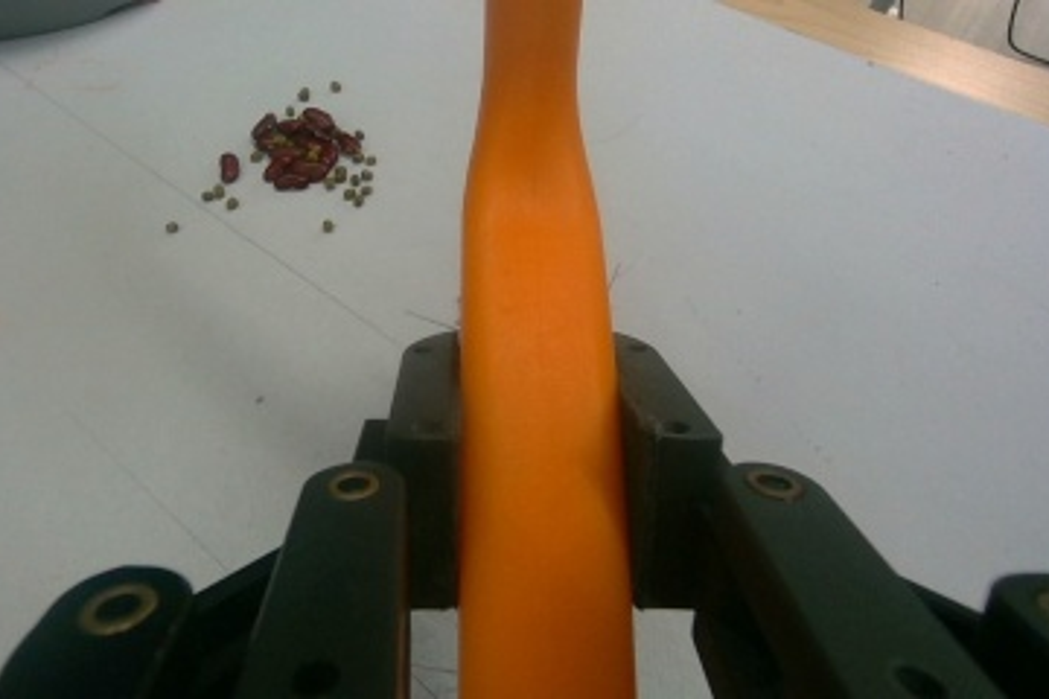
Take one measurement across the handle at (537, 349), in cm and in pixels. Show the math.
True span ≈ 2.2 cm
Endpoints: (461, 349), (613, 349)
Apparent span = 613 − 461 = 152 px
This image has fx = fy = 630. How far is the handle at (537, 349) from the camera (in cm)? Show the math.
Depth = focal length × true span / apparent span = 630 × 2.2 / 152 = 9.1 cm
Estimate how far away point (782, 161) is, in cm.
29.3
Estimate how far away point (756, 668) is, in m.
0.065
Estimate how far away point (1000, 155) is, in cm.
29.7
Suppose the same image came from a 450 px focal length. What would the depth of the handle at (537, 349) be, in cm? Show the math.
Depth = focal length × true span / apparent span = 450 × 2.2 / 152 = 6.5 cm
